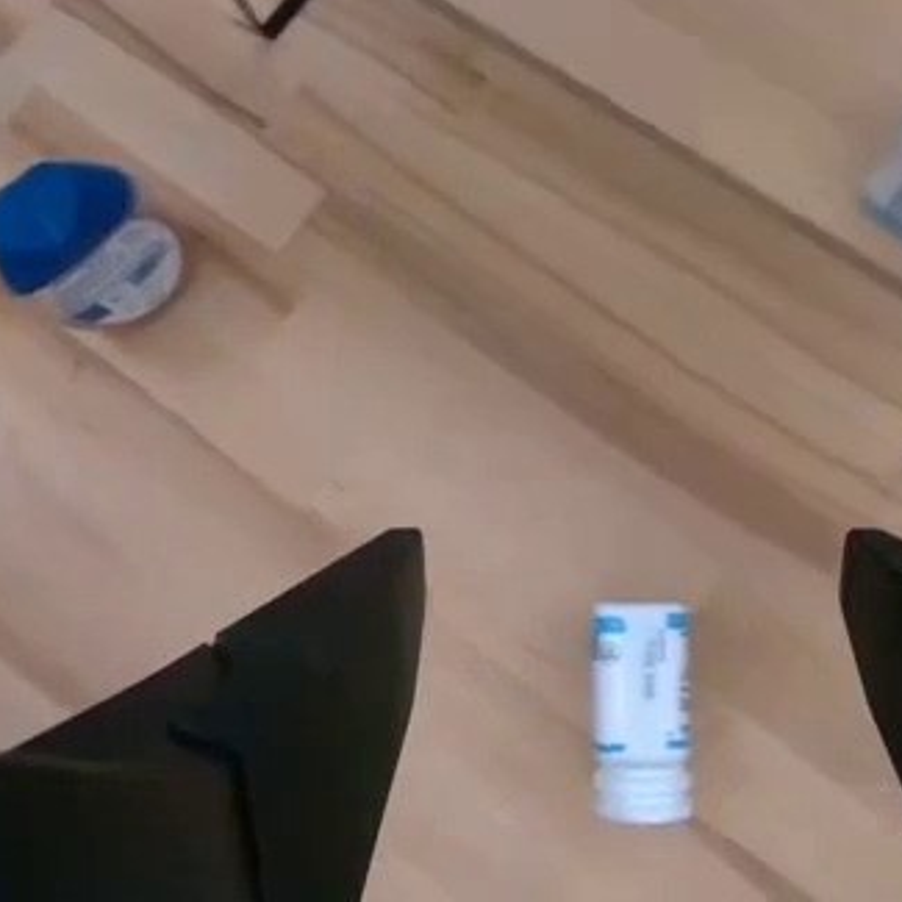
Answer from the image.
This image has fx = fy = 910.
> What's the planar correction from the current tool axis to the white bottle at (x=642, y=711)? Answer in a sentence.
The gripper should go 22 millimetres to the right and 174 millimetres down.
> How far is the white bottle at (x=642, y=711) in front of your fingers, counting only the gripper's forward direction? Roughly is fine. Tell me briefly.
About 188 millimetres along the axis.
